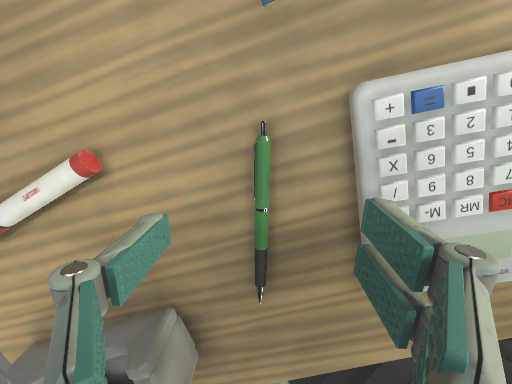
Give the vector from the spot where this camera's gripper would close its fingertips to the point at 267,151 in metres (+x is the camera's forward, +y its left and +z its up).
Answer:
(0.033, -0.004, 0.050)

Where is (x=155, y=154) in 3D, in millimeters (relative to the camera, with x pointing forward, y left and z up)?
(175, 70, 26)

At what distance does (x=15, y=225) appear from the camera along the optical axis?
0.653 ft

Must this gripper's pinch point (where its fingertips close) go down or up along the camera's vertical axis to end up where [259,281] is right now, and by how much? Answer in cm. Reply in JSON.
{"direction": "down", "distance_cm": 4.4}

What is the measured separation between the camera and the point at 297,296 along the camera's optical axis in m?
0.206

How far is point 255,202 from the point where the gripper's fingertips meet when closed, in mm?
49

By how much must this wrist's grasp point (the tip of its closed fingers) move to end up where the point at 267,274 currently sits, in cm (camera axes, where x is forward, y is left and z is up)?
(7.2, -0.6, -4.1)

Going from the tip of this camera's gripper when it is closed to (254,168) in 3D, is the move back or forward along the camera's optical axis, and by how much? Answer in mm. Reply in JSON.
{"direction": "forward", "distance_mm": 36}

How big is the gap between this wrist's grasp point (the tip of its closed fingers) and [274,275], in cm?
8.5

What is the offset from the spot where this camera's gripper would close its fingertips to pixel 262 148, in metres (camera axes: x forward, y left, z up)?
(0.031, -0.001, 0.052)

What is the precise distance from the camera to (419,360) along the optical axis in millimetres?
78

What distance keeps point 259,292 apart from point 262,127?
0.125 metres

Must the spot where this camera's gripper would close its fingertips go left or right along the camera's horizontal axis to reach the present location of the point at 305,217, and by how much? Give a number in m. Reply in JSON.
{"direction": "right", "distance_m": 0.033}

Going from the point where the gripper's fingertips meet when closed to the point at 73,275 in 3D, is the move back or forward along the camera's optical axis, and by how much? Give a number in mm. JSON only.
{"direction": "back", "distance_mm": 46}

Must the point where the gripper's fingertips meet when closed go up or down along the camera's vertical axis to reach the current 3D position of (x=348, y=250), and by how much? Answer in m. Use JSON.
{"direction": "down", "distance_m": 0.020}

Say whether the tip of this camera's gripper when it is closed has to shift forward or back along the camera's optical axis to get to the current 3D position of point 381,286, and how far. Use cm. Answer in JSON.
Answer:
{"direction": "back", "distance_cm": 2.0}

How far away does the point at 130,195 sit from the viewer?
185 millimetres

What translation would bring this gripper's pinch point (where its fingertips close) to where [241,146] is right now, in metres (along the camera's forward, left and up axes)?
(0.042, 0.013, 0.055)
